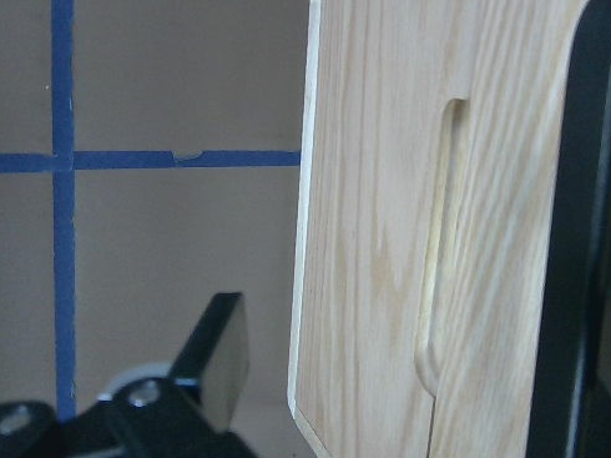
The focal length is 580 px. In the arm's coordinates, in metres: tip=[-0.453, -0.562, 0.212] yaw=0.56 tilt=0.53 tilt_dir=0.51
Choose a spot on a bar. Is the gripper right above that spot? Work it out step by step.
Bar: at (605, 184)
Spot straight below the gripper: (218, 163)
Offset right in the picture ≈ 0.024 m
Offset up in the picture ≈ 0.040 m, after correcting for the viewing angle (in raw pixels, the point is below the landing spot)
Picture right, in the arm's axes = (cos(yaw), sin(yaw)) = (cos(0.56), sin(0.56)) = (0.847, 0.531)
Picture up, in the arm's axes = (-sin(yaw), cos(yaw)) = (-0.531, 0.847)
Move = offset right · picture right + offset up · picture up = 0.024 · (0.847, 0.531) + 0.040 · (-0.531, 0.847) = (-0.001, 0.047) m
Goal = tip + move = (-0.453, -0.562) + (-0.001, 0.047) = (-0.454, -0.515) m
Length of the move = √((-0.001)² + 0.047²) = 0.047 m
Lined up (within 0.02 m)? 0.047 ≥ 0.02, so no
